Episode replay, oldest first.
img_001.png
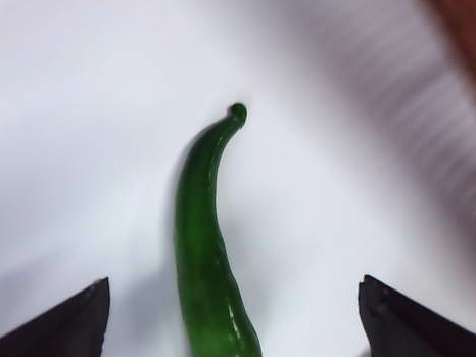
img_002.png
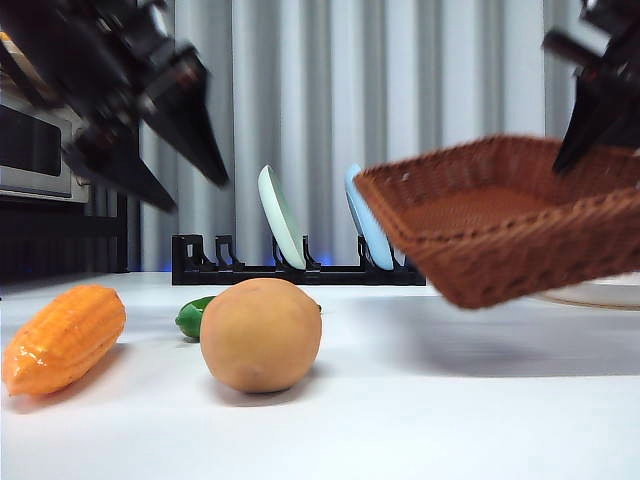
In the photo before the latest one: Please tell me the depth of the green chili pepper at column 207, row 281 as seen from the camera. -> Roughly 8.6 in from the viewpoint.
